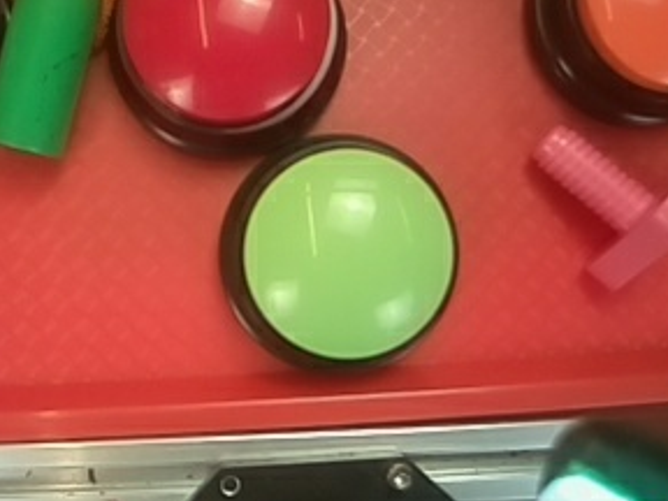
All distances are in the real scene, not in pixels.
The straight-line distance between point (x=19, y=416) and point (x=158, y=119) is 4.6in.
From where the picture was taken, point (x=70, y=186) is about 10.9in away.
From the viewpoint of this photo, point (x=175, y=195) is 11.1in away.
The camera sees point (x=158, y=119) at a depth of 10.4in.
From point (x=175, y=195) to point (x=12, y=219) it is 2.4in.
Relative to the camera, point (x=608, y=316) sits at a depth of 11.8in.
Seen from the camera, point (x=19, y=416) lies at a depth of 10.2in.
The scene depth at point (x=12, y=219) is 10.8in.
